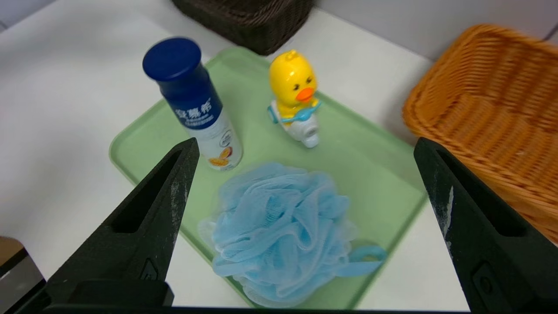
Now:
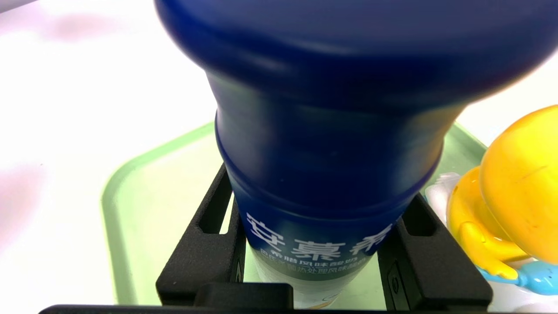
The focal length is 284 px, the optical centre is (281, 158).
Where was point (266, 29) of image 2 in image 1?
[182, 59]
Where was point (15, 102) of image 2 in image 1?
[0, 132]
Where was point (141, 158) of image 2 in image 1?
[121, 135]
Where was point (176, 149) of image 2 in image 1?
[140, 125]
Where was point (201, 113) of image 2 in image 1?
[147, 102]
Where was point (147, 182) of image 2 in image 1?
[130, 146]
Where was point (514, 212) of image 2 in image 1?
[275, 92]
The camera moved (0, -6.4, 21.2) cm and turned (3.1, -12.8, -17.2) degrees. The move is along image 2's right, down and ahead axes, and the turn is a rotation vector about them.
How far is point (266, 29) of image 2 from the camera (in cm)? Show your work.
Match in image 1: (182, 59)
Lens distortion: small
Without the rotation = (182, 59) rotated by (-3.1, 12.8, 17.2) degrees = (278, 65)
Disparity in y = 65 - 29 = 36 px
Pixels from centre = 65 - 158 = -93 px
Depth = (focal length * move down - pixels from centre * move ahead) / disparity = (284 * (-6.4) - (-93) * 21.2) / 36 = (-1817.6 - (-1971.6)) / 36 = 154 / 36 = 4.3 cm
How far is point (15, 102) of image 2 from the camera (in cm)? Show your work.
Match in image 1: (0, 132)
Lens distortion: small
Without the rotation = (0, 132) rotated by (-3.1, 12.8, 17.2) degrees = (119, 90)
Disparity in x = 119 - 15 = 104 px
Pixels from centre = 119 - 281 = -162 px
Depth = (focal length * move right - pixels from centre * move ahead) / disparity = (284 * 0 - (-162) * 21.2) / 104 = (0 - (-3434.4)) / 104 = 3434.4 / 104 = 33.0 cm
